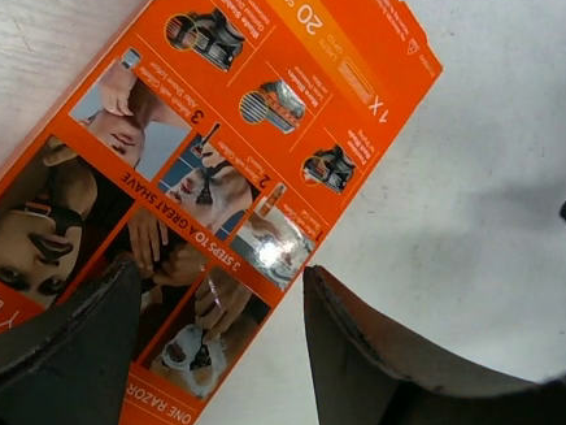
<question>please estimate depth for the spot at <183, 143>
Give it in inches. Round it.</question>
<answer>about 6 in</answer>
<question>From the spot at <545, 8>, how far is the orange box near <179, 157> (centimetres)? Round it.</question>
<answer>about 23 cm</answer>
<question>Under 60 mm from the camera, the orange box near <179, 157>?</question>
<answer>no</answer>
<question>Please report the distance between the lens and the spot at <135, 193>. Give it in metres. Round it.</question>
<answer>about 0.14 m</answer>
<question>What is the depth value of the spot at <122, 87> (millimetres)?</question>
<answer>about 138 mm</answer>
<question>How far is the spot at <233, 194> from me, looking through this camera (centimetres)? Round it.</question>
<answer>about 16 cm</answer>
